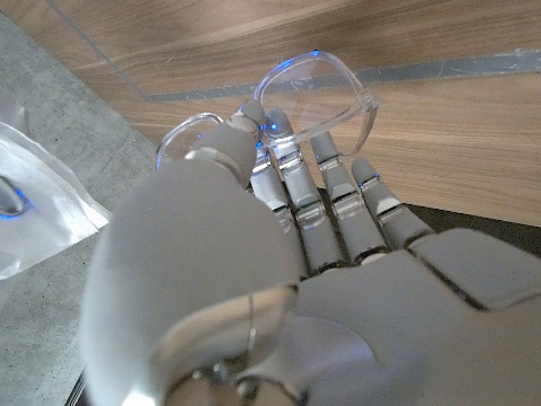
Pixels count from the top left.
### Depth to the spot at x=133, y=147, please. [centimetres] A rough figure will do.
I'd say 76 centimetres.

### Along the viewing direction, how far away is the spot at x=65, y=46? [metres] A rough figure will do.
About 0.58 metres from the camera.

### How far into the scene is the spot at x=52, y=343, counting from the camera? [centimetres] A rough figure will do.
The spot at x=52, y=343 sits about 68 centimetres away.

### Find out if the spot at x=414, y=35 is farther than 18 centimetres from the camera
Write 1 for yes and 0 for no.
1

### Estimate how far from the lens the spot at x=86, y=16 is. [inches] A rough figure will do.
About 18 inches.

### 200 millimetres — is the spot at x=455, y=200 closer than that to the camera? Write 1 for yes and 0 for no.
0

